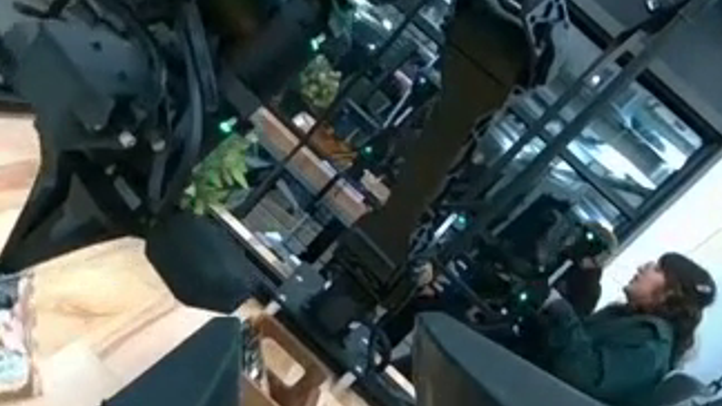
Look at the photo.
- Which is at a greater distance from the camera, the spot at (602,143) or the spot at (359,266)?
= spot at (602,143)
- Would you say the spot at (687,172) sits under 700 centimetres away from the camera? (Y/N)
= Y
- distance from the spot at (671,137) to the spot at (687,172), in cm? Number only.
= 20
